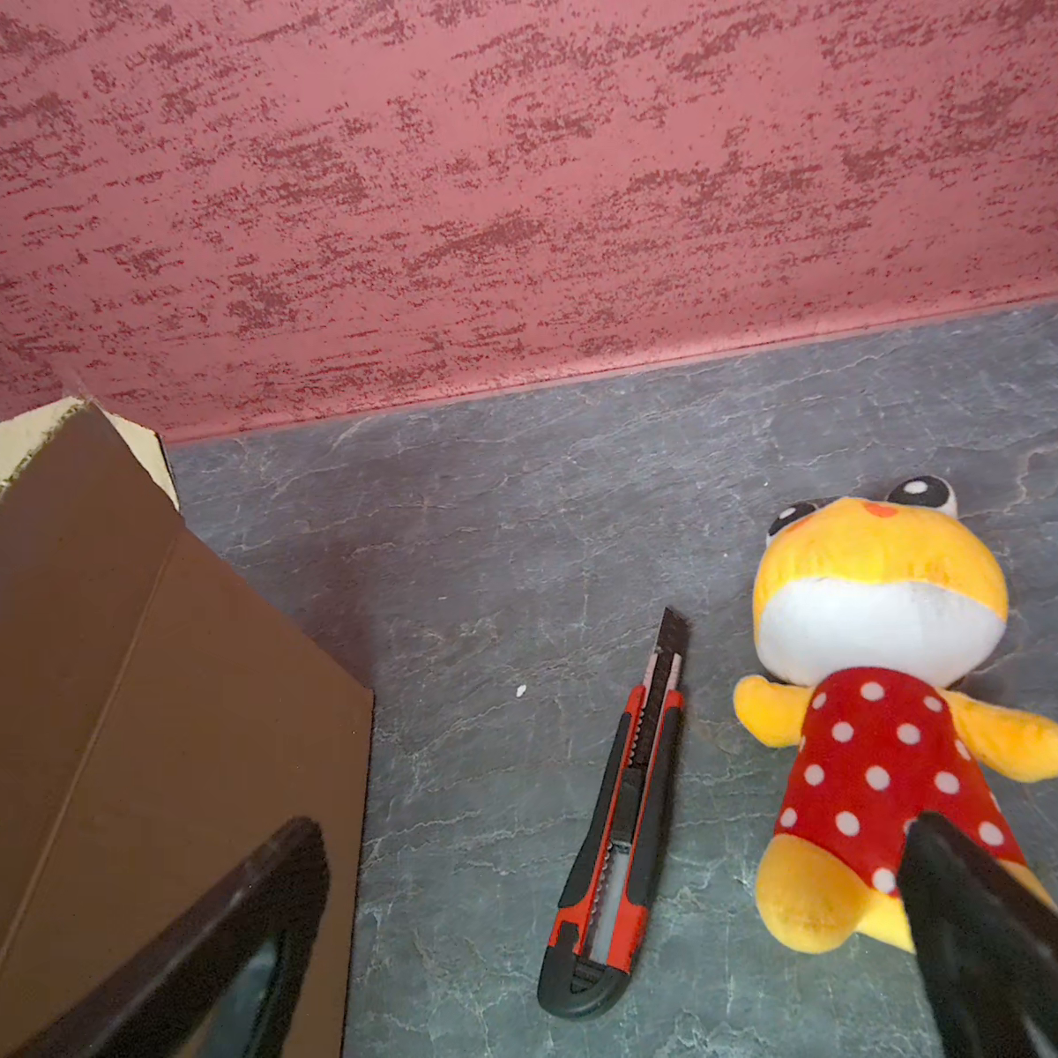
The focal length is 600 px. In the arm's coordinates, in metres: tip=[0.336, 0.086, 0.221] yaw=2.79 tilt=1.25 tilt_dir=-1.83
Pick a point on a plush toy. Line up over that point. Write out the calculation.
Plush toy: pixel (882, 592)
Where the gripper would land: (736, 1021)
Offset right in the image: about 0.090 m
Offset up in the image: about 0.123 m
Image right, in the arm's axes = (cos(yaw), sin(yaw)) = (cos(2.79), sin(2.79)) = (-0.939, 0.344)
Image up, in the arm's axes = (-sin(yaw), cos(yaw)) = (-0.344, -0.939)
Move = offset right * image right + offset up * image up = 0.090 * (-0.939, 0.344) + 0.123 * (-0.344, -0.939) = (-0.127, -0.085) m
Goal = tip + move = (0.336, 0.086) + (-0.127, -0.085) = (0.209, 0.001) m
Length of the move = sqrt((-0.127)^2 + (-0.085)^2) = 0.153 m
Lined up before moving (within 0.02 m)? 0.153 >= 0.02, so no
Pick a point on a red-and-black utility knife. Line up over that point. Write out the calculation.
Red-and-black utility knife: pixel (599, 920)
Where the gripper would land: (736, 1021)
Offset right in the image: about -0.053 m
Offset up in the image: about 0.034 m
Image right, in the arm's axes = (cos(yaw), sin(yaw)) = (cos(2.79), sin(2.79)) = (-0.939, 0.344)
Image up, in the arm's axes = (-sin(yaw), cos(yaw)) = (-0.344, -0.939)
Move = offset right * image right + offset up * image up = -0.053 * (-0.939, 0.344) + 0.034 * (-0.344, -0.939) = (0.038, -0.050) m
Goal = tip + move = (0.336, 0.086) + (0.038, -0.050) = (0.374, 0.036) m
Length of the move = sqrt(0.038^2 + (-0.050)^2) = 0.063 m
Lined up before moving (within 0.02 m)? 0.063 >= 0.02, so no
